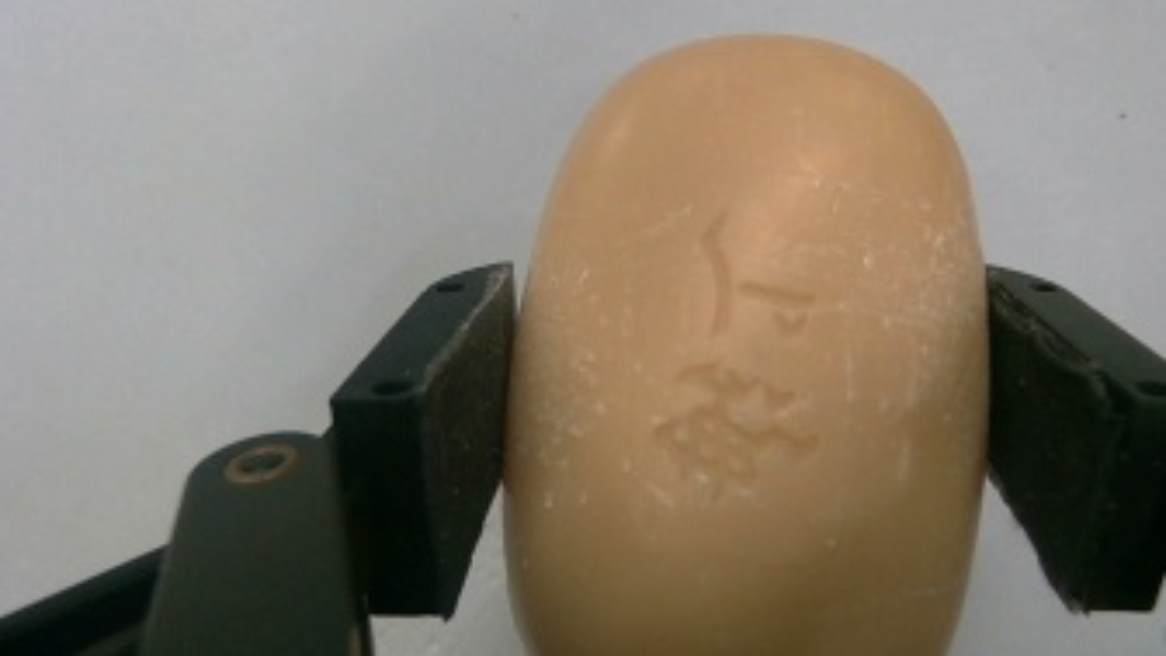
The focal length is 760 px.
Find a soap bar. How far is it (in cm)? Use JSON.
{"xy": [747, 400], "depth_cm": 7.8}
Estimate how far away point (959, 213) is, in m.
0.094
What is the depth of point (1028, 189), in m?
0.170
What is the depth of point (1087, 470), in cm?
7.6
